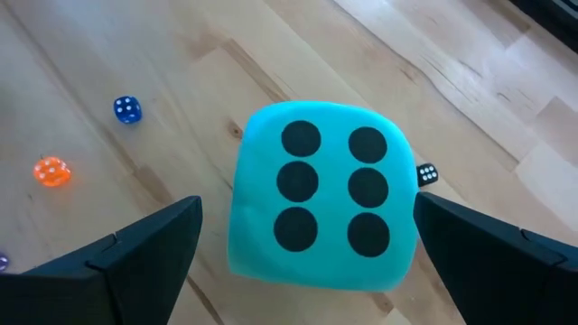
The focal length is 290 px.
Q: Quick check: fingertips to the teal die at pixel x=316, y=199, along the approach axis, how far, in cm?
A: 0.9
